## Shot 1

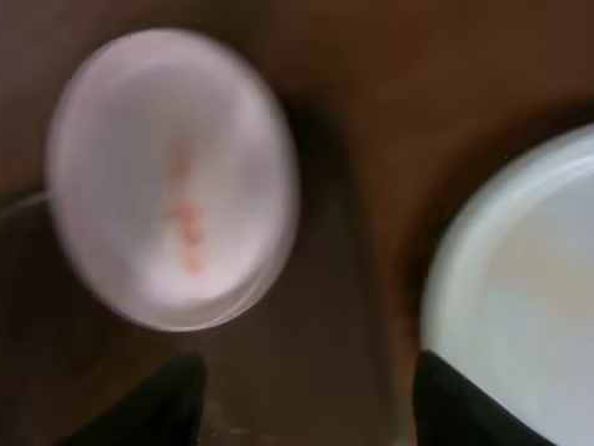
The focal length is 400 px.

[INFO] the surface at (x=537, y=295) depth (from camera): 0.193 m
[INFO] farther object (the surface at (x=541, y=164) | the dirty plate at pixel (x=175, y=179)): The dirty plate at pixel (x=175, y=179)
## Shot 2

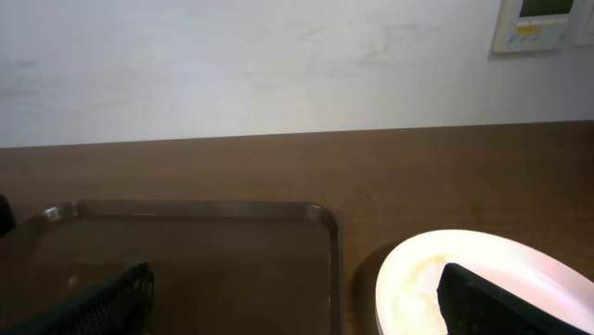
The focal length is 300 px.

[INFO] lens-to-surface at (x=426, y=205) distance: 0.409 m
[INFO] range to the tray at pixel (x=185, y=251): 0.357 m
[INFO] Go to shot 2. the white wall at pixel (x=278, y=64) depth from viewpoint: 0.567 m
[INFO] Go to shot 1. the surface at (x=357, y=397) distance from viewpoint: 0.232 m
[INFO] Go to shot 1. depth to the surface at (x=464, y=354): 0.205 m
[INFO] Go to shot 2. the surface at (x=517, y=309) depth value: 0.064 m
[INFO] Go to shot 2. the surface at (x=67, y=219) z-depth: 0.427 m
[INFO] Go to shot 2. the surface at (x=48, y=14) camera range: 0.534 m
